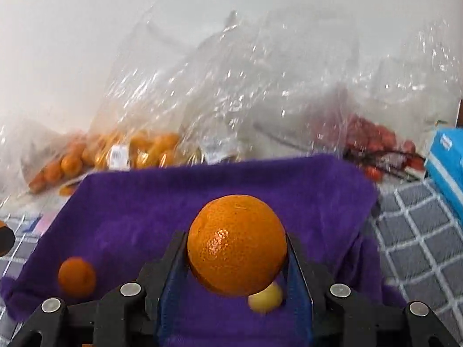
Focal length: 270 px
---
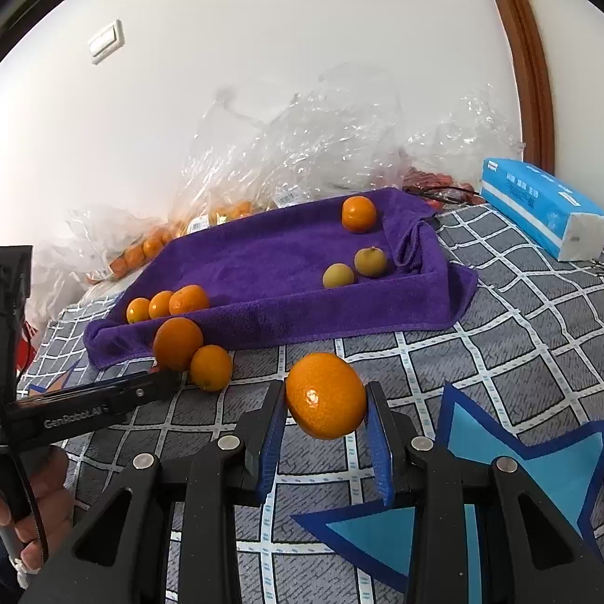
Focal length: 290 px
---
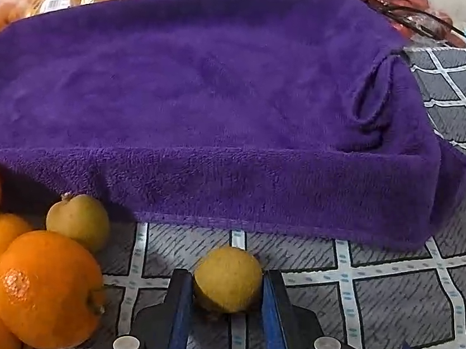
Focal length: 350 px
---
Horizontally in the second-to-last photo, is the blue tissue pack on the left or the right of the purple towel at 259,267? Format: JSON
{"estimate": "right"}
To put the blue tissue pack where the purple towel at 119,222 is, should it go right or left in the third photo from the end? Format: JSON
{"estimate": "left"}
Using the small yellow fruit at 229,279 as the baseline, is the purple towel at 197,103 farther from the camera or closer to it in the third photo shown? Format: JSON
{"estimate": "farther"}
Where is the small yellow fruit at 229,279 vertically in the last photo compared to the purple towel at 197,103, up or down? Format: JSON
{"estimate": "down"}
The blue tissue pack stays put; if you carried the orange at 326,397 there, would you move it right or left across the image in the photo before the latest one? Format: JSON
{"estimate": "right"}
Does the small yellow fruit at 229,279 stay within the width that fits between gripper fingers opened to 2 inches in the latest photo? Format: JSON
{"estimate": true}
